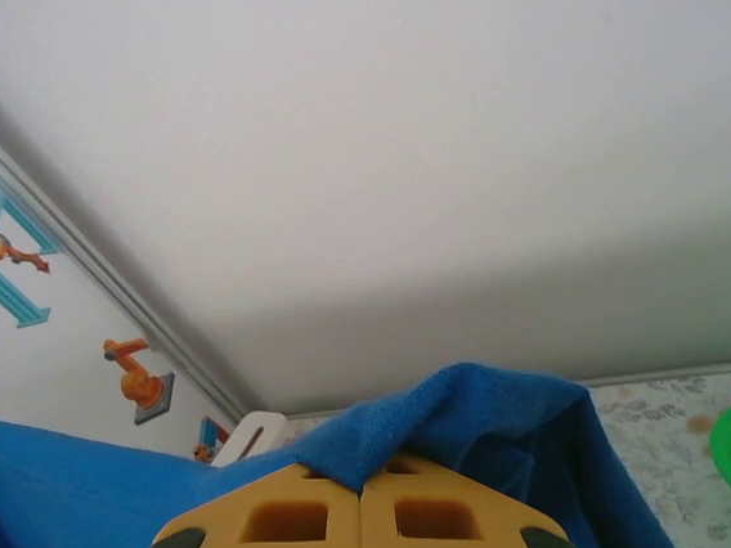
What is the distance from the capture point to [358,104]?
2.050 ft

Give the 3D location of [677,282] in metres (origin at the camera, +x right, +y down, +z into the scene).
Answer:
(0.393, 0.011, 0.640)

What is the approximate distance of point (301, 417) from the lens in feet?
3.48

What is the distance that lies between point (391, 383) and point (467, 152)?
48.6cm

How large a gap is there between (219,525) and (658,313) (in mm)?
737

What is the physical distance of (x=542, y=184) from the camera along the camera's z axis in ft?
2.01

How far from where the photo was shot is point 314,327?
2.992 feet

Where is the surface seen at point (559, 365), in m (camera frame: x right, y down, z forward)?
(0.301, 0.144, 0.789)

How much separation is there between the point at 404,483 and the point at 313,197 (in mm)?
677

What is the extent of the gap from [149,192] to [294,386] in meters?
0.48

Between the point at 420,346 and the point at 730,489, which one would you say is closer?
the point at 730,489

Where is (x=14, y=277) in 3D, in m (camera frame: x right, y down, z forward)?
(-0.575, 0.005, 0.816)

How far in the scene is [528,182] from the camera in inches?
24.34

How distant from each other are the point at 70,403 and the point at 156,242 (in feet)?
1.02

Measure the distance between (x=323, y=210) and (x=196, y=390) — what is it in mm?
555

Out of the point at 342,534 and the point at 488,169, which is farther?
the point at 488,169

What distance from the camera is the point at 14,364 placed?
0.79 m

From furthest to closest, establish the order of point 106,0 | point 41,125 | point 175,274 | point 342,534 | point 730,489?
point 175,274
point 41,125
point 106,0
point 730,489
point 342,534

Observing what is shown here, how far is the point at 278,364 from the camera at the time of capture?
1.03 metres

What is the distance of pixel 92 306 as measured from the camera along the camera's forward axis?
2.999 feet

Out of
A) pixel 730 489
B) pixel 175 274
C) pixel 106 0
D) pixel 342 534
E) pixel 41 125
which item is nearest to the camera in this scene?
pixel 342 534

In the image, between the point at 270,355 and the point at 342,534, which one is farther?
the point at 270,355

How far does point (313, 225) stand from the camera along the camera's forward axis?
30.10 inches
